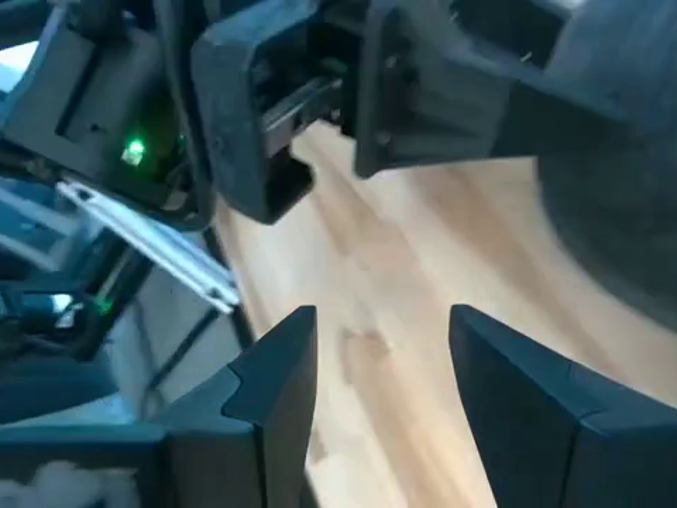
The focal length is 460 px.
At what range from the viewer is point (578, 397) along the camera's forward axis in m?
0.064

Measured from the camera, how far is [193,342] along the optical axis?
1986 mm

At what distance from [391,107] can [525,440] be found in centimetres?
10.0

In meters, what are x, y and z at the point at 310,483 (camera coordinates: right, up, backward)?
(-0.016, -0.138, -0.275)

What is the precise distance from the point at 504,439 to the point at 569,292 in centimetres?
12.6

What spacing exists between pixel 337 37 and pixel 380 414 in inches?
7.51

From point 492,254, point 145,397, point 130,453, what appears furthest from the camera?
point 145,397

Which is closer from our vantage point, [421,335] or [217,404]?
[217,404]

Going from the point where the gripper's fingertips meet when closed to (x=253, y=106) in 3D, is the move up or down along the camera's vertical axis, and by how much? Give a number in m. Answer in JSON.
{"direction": "up", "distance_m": 0.055}

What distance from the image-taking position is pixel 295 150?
31.5 centimetres

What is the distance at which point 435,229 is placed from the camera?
0.762 feet

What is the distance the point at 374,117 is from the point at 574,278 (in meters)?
0.110

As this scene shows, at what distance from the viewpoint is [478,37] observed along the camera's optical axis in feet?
0.551

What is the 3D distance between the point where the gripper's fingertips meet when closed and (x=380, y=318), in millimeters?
144

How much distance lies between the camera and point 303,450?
0.087 meters

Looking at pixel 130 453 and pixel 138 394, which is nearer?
pixel 130 453

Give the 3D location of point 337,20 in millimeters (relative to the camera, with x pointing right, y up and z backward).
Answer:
(0, 61, -119)

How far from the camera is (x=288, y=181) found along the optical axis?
14.1 cm

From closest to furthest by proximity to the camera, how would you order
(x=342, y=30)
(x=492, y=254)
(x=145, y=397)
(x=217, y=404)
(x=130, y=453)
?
1. (x=130, y=453)
2. (x=217, y=404)
3. (x=342, y=30)
4. (x=492, y=254)
5. (x=145, y=397)

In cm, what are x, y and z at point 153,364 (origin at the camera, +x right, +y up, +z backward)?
(-89.3, -53.4, -222.5)

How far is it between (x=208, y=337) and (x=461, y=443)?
180.3 centimetres

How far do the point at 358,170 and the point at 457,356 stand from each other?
72 millimetres

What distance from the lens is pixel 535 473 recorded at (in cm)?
6.9

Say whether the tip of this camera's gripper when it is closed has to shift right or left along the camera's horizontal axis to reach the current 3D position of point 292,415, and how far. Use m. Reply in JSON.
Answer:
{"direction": "left", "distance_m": 0.021}

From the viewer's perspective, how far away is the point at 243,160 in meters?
0.122

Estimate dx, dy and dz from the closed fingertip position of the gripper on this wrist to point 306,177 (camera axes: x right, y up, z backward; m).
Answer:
(-0.023, 0.044, -0.040)

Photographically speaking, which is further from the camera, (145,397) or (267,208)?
(145,397)
